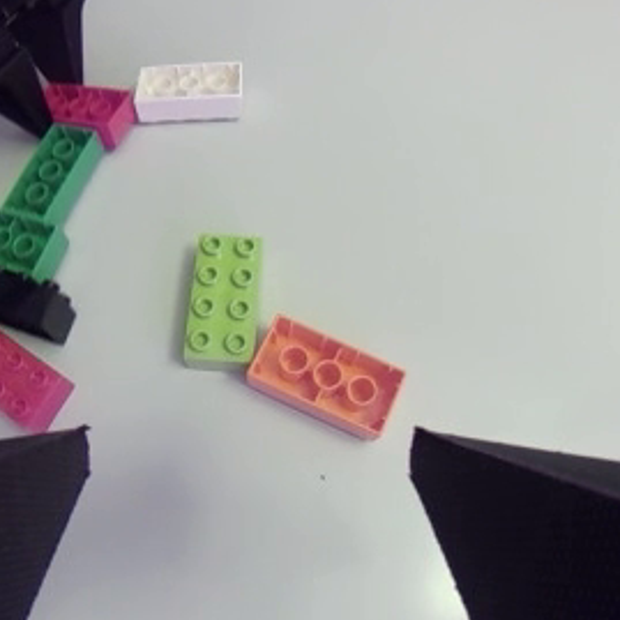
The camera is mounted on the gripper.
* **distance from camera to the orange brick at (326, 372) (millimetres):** 228
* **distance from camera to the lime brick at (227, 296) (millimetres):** 239
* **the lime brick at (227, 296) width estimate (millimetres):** 31
